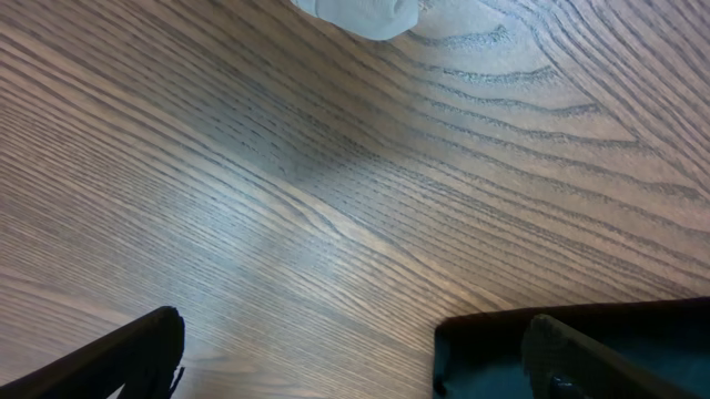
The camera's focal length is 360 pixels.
Input: Does the black fabric at (657,331) lie left or right of the jaws?
Output: Right
Input: In the direction the fingers point, how far is the black fabric at (657,331) ahead of the jaws?
Output: 0.103m
Input: Work out whether, in its camera frame, the gripper shifts up or down to point straight at the black fabric at (657,331).
Output: Down
